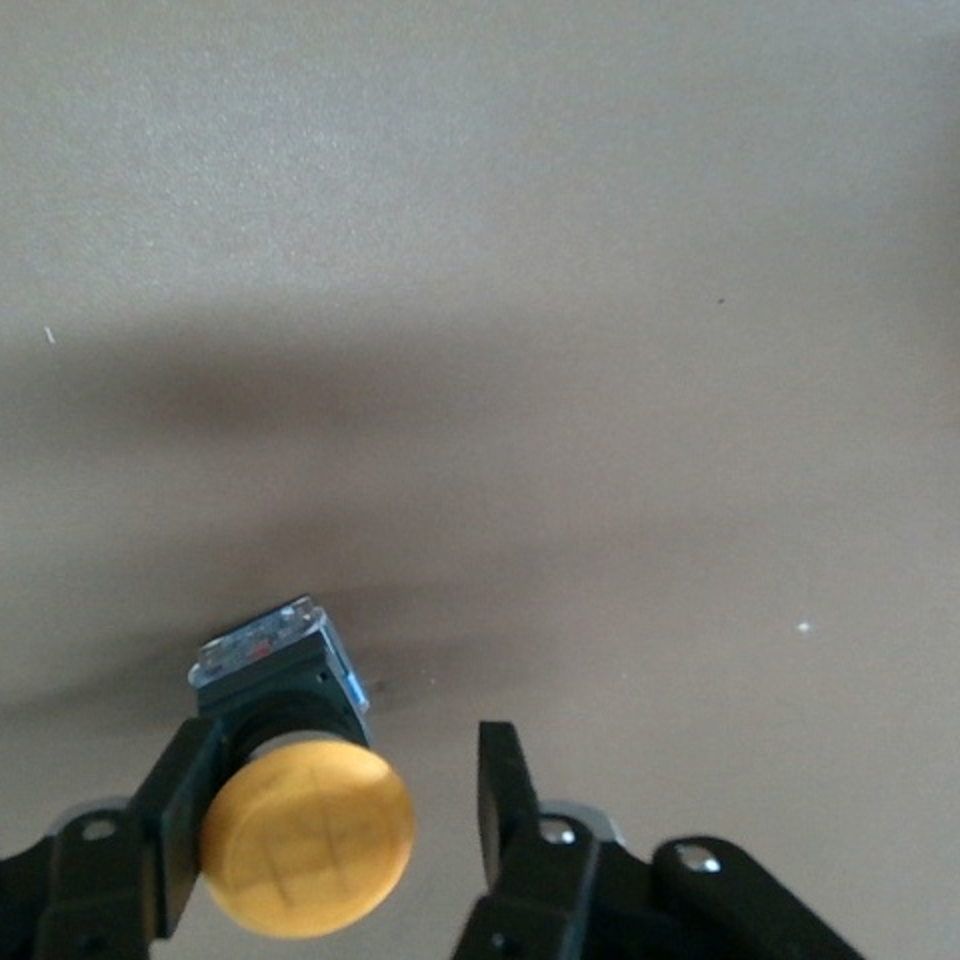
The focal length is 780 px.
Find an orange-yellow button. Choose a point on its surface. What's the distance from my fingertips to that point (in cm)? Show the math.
Where the fingertips would meet: at (356, 764), depth ~ 16.4 cm
Orange-yellow button: at (305, 839), depth ~ 13.0 cm
Forward = object depth - fingertip depth = 13.0 - 16.4 = -3.4 cm
Right of the fingertips ~ -0.6 cm
Down from the fingertips ~ 0.0 cm
Total distance = sqrt(forward**2 + right**2 + down**2) = sqrt((-3.4)**2 + (-0.6)**2 + 0.0**2) = 3.5 cm
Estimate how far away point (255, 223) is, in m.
0.184
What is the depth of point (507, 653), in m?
0.223
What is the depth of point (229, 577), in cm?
20.3
